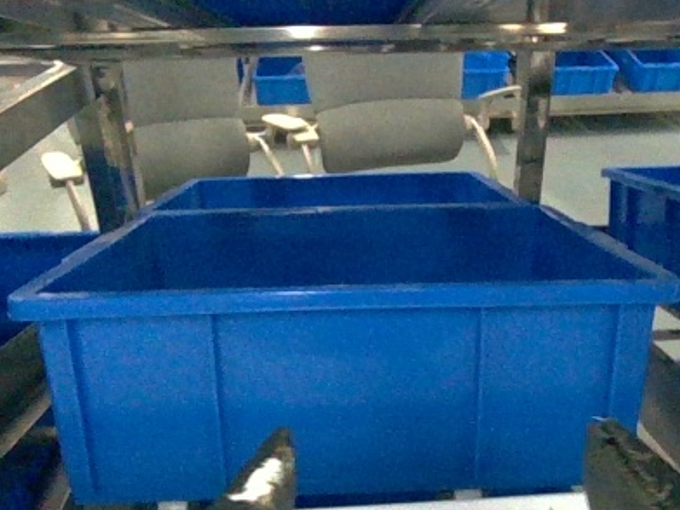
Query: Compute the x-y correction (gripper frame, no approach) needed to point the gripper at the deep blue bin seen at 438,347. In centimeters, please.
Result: Shift 3.0 cm to the right and 21.6 cm down.
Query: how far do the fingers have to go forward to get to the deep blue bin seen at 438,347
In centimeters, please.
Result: 33.5 cm in the pointing direction.
